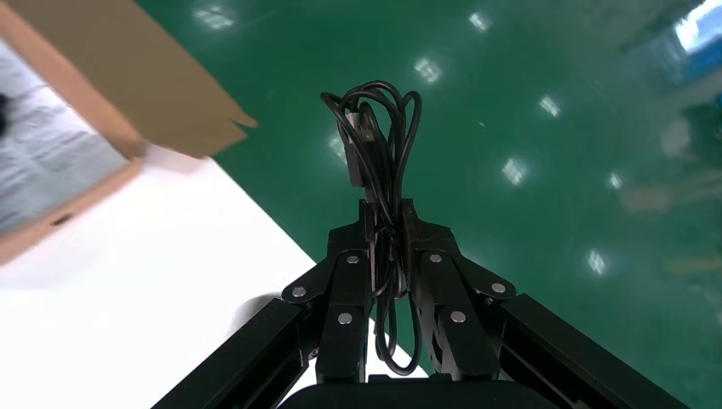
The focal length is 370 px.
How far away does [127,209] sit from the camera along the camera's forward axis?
40.8cm

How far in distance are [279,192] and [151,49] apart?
0.248 m

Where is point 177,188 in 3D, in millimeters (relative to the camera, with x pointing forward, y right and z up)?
(441, -222, 24)

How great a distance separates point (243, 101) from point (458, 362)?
51.8 cm

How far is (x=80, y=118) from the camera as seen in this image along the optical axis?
414mm

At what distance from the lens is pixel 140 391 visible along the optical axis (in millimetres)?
365

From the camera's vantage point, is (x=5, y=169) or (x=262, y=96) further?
(x=262, y=96)

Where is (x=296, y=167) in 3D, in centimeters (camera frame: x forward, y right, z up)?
(53.5, -9.6, 5.9)

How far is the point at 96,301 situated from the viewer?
0.370m

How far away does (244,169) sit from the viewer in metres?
0.494

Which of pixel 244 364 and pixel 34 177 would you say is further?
pixel 34 177

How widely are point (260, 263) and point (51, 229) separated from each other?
0.694ft

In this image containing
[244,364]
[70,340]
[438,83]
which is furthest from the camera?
[438,83]

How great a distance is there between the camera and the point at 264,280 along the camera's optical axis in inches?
18.03

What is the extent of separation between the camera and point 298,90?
57.9 cm

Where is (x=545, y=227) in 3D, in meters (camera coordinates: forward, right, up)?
(0.785, 0.386, -0.039)

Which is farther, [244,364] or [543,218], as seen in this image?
[543,218]

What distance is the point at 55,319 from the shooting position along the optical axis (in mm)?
352

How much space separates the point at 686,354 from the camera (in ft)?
2.801

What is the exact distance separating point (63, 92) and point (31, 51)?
0.146 feet

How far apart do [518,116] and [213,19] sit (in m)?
0.643

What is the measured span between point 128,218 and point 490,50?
2.655ft

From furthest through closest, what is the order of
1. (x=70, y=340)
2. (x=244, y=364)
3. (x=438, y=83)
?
(x=438, y=83)
(x=70, y=340)
(x=244, y=364)
